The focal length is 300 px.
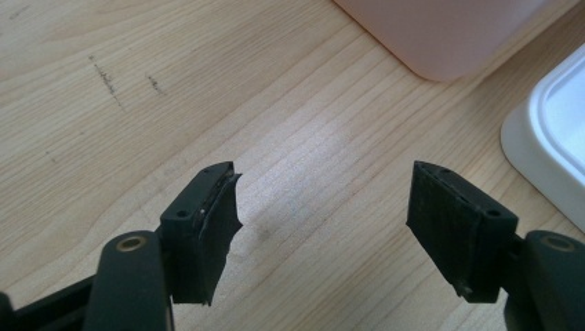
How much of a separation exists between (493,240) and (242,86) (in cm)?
13.5

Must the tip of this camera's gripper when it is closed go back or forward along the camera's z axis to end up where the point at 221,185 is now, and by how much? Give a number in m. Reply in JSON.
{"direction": "back", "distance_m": 0.026}

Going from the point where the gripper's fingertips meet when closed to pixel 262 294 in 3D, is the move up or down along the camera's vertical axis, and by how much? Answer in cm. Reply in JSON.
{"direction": "down", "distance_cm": 5.0}

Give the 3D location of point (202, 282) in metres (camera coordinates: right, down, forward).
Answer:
(-0.022, 0.028, 0.072)

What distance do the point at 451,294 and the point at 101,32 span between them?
9.13 inches

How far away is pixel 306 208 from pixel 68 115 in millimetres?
137

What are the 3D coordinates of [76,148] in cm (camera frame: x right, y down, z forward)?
(-11.2, -0.9, 15.4)

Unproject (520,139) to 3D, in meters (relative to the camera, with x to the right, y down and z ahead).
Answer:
(0.103, -0.012, 0.135)

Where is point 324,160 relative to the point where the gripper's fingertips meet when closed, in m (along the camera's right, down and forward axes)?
(0.007, -0.010, 0.038)

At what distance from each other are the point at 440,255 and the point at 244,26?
0.156m

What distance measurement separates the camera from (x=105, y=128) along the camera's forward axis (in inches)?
6.18

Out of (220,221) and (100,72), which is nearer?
(220,221)

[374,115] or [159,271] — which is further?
[374,115]

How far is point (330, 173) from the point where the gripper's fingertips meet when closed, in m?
0.037

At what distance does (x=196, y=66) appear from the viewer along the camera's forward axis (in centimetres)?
16.7

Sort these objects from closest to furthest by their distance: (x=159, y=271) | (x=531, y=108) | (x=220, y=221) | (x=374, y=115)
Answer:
1. (x=159, y=271)
2. (x=220, y=221)
3. (x=531, y=108)
4. (x=374, y=115)

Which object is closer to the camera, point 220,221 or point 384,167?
point 220,221

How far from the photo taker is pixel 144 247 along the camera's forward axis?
0.065 meters

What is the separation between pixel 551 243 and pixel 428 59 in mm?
113

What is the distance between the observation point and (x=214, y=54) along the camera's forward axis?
0.169 m

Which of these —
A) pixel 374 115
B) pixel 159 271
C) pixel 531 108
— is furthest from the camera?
pixel 374 115

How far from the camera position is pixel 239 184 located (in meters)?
0.148

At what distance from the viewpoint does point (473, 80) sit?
0.536ft

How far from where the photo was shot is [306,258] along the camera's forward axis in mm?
138

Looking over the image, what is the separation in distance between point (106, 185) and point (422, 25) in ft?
0.563

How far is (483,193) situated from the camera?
0.077 meters

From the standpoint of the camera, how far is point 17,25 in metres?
0.175
